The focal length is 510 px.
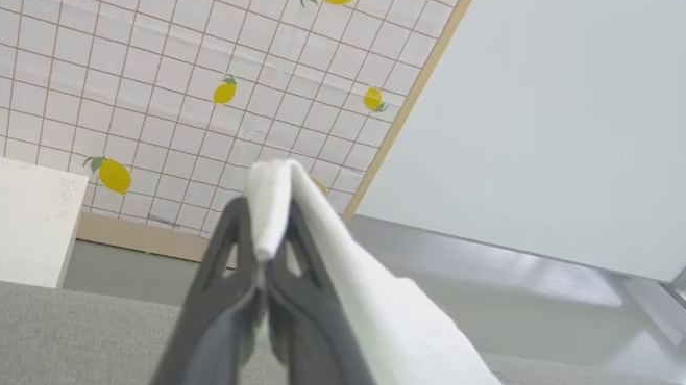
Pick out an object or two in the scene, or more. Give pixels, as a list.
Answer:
- white sleeve (368, 310)

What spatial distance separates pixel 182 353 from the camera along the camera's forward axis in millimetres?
67

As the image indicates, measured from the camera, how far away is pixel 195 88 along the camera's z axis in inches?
29.37

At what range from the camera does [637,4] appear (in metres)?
1.069

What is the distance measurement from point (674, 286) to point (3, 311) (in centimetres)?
181.2

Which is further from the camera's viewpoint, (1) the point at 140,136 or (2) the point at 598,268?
(2) the point at 598,268

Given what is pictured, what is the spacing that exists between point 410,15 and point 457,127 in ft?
1.296

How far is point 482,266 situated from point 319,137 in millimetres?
757

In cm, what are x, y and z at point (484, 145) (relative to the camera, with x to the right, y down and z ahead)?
(29.9, -10.5, 117.3)

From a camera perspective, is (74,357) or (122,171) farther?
(122,171)

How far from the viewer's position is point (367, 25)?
0.767 metres

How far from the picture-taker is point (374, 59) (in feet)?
2.632

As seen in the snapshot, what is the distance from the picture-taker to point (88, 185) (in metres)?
0.788

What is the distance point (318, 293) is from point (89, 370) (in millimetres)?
280

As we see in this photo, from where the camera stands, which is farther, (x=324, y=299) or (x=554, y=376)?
(x=554, y=376)

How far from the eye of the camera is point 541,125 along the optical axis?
1184 mm

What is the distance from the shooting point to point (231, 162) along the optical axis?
32.98 inches

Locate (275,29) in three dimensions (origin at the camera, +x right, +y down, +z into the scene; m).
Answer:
(-0.098, -0.240, 0.730)
